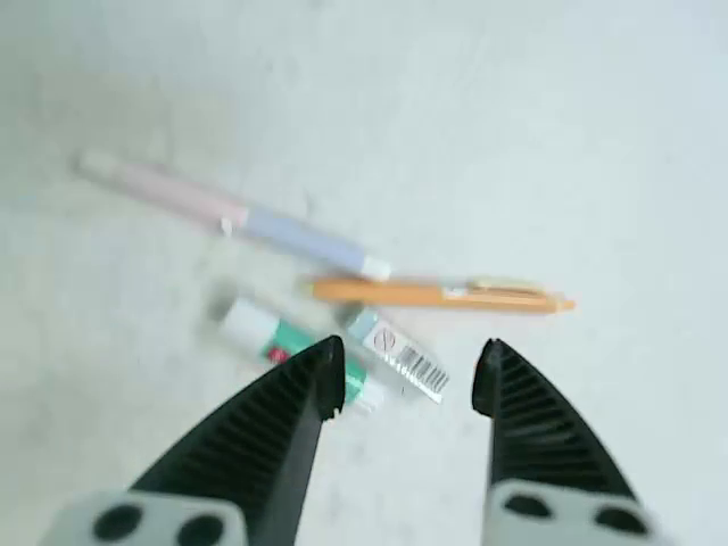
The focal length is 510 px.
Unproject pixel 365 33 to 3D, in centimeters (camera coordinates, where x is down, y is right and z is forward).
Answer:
(-12.2, -0.6, 26.2)

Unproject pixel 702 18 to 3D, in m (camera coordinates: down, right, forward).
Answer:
(-0.161, 0.205, 0.322)

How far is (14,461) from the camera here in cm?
22.0

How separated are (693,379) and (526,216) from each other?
154 mm

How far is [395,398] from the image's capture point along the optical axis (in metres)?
0.266

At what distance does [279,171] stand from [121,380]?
12.0 centimetres

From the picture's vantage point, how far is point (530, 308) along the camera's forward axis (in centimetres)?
28.1

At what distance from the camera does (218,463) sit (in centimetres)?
8.7

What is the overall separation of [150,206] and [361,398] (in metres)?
0.134

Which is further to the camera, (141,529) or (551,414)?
(551,414)

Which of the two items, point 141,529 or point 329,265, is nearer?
point 141,529

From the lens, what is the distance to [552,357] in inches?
11.50

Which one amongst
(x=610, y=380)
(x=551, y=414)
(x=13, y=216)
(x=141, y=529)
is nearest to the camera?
(x=141, y=529)

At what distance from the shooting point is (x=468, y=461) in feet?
0.917

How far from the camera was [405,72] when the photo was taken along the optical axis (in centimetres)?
26.7

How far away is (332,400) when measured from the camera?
4.91 inches

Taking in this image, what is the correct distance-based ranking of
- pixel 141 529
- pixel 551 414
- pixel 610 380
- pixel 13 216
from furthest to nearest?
pixel 610 380, pixel 13 216, pixel 551 414, pixel 141 529

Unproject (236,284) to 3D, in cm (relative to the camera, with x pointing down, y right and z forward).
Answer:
(0.5, -6.7, 24.3)

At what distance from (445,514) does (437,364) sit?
8.5 cm

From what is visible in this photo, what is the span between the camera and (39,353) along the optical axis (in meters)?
0.221

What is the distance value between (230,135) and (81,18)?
80 mm

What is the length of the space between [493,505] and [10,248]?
0.745 feet
